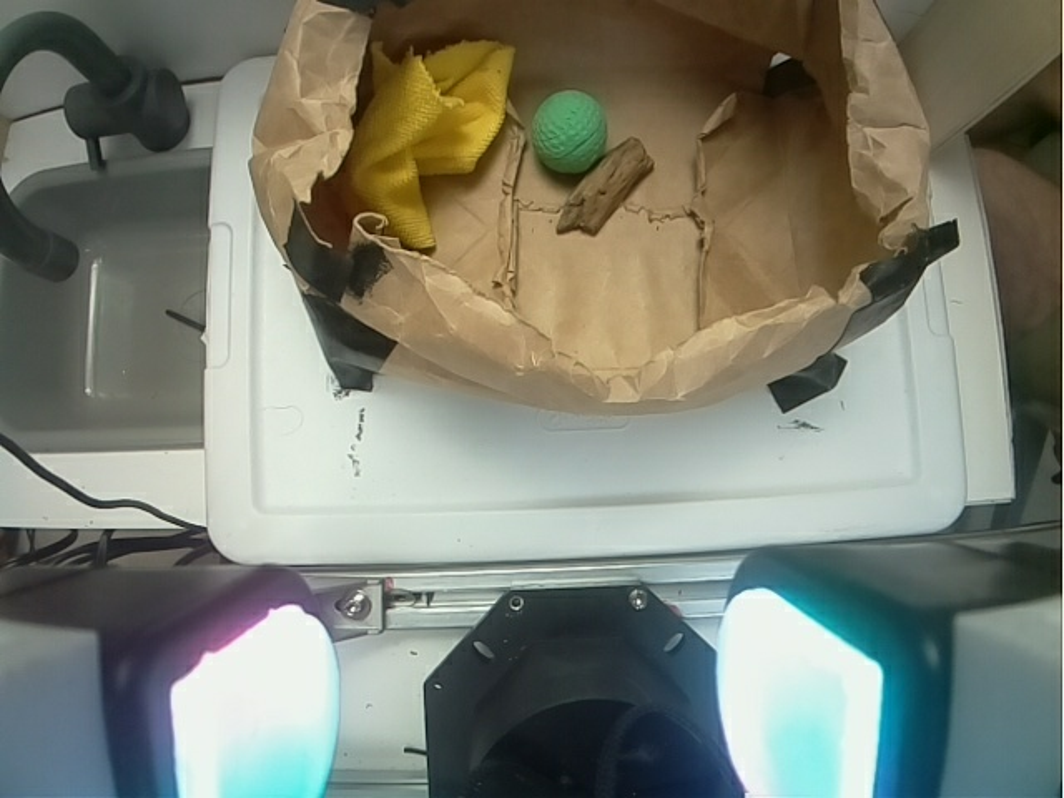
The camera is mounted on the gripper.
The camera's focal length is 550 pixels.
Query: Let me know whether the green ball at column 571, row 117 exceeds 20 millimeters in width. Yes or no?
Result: yes
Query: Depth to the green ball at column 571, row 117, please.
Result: about 27.8 centimeters
